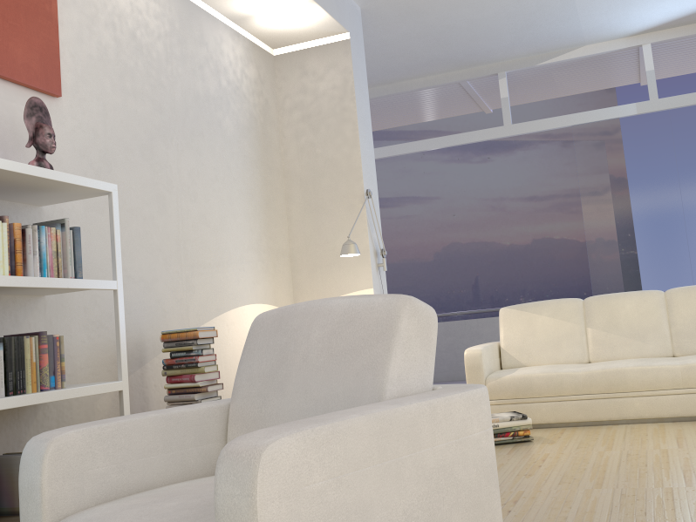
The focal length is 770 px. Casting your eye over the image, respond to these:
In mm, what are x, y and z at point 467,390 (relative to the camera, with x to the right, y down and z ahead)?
(309, 336, 2004)

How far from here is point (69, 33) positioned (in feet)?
13.9

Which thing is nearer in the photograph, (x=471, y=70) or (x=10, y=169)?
(x=10, y=169)

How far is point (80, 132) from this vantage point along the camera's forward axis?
423 cm

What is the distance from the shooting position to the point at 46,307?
386 centimetres

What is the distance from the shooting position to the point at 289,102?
259 inches

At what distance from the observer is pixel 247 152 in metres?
6.00

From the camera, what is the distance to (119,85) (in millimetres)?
4593

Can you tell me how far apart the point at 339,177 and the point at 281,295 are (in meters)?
1.08

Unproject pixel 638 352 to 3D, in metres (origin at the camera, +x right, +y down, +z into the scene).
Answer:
(2.06, 0.65, 5.43)

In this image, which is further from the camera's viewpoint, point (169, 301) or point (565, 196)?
point (565, 196)

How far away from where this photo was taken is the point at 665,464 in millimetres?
3599

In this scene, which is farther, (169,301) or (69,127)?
(169,301)

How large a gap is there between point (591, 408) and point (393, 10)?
3.90 meters

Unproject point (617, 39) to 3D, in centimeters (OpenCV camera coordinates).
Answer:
(287, -236, 808)

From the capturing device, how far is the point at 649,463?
12.1 feet

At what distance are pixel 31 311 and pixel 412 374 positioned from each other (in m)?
2.41

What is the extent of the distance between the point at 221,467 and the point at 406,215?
39.3 ft

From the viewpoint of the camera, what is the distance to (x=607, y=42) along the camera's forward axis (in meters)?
8.12

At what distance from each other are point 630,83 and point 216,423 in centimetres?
853

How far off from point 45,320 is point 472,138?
19.1 feet

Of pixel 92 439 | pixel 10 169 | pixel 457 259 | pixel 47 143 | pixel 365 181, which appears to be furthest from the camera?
pixel 457 259

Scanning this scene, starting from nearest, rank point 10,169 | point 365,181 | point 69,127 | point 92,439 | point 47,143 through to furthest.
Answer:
point 92,439 < point 10,169 < point 47,143 < point 69,127 < point 365,181
